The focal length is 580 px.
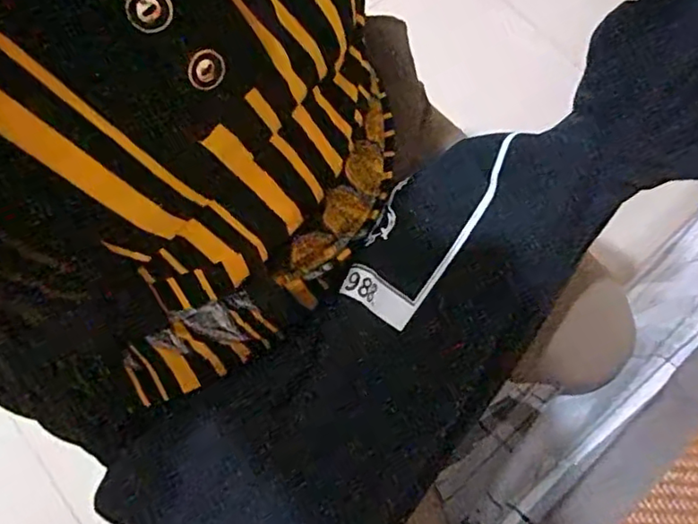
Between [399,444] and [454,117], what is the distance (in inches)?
11.65

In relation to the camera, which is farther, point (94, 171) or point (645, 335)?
point (645, 335)

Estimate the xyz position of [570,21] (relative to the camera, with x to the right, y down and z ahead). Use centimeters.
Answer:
(16.9, -18.5, 42.1)

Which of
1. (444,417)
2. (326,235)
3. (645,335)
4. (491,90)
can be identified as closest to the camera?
(326,235)

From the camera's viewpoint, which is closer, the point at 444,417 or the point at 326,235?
the point at 326,235

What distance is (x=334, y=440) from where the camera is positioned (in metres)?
0.46

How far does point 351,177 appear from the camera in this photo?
1.367 ft

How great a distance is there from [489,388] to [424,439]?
64 millimetres

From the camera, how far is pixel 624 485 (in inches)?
18.92

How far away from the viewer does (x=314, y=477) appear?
456mm

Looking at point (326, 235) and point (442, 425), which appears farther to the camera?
point (442, 425)

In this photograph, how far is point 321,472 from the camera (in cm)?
45.6

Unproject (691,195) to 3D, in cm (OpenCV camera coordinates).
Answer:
(58.9, -11.6, 96.0)

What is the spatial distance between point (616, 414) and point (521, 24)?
347 millimetres

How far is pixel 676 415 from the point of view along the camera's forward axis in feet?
1.60

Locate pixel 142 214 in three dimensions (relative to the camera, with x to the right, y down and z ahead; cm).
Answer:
(-7.9, -1.9, 22.8)

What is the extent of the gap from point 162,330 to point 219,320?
0.04m

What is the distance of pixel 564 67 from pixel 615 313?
253 mm

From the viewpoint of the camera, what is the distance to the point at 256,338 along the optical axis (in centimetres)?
42.3

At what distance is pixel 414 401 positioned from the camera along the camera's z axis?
454 millimetres

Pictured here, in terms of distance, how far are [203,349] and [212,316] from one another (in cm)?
3.3

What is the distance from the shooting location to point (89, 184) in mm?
208

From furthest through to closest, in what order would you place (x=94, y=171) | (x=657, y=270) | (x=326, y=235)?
(x=657, y=270), (x=326, y=235), (x=94, y=171)
